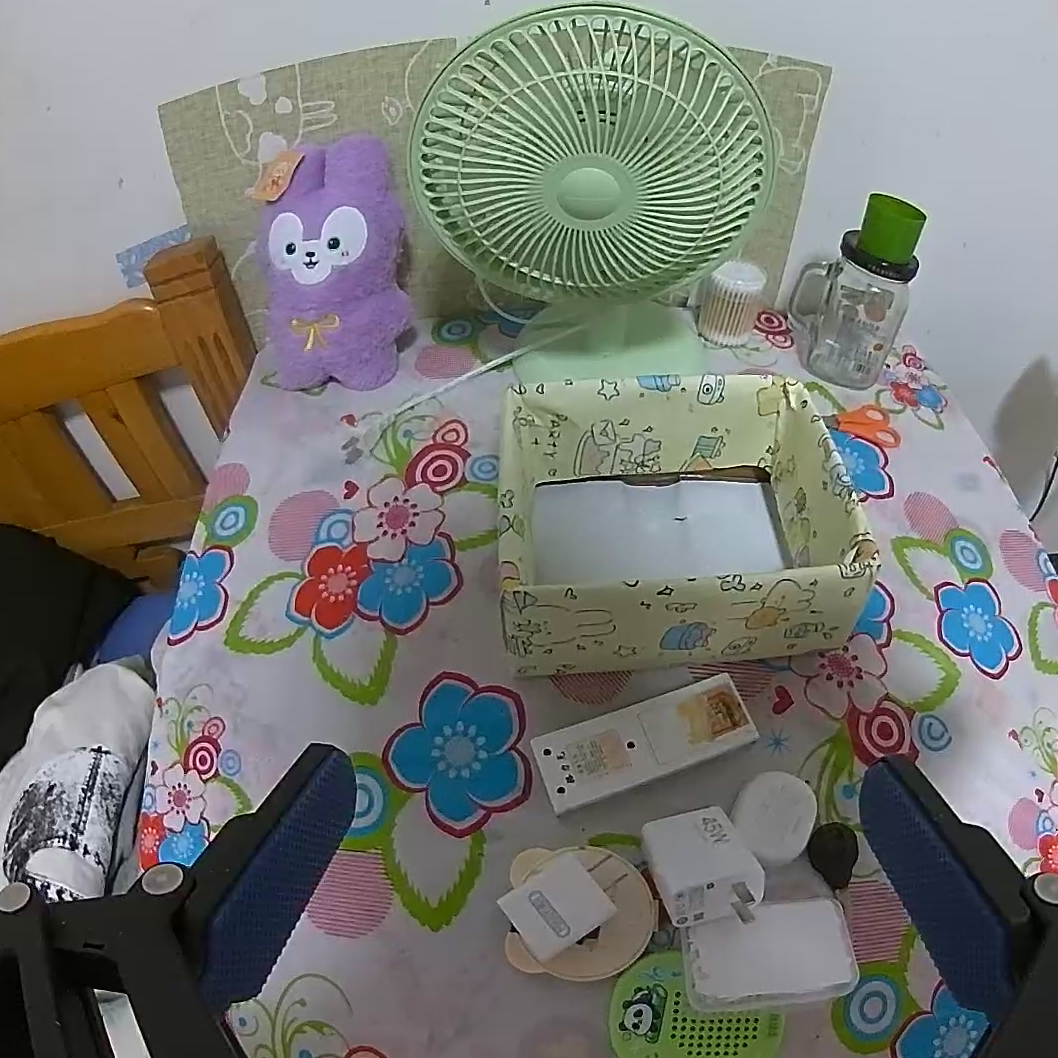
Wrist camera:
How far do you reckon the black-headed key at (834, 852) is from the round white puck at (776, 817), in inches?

~1.8 in

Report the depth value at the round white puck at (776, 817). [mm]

~305 mm

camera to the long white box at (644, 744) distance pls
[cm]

~32.6 cm

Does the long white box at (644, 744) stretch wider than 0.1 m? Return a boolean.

False

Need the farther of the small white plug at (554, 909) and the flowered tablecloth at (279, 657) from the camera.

The flowered tablecloth

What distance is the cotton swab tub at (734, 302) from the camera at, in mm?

~522 mm

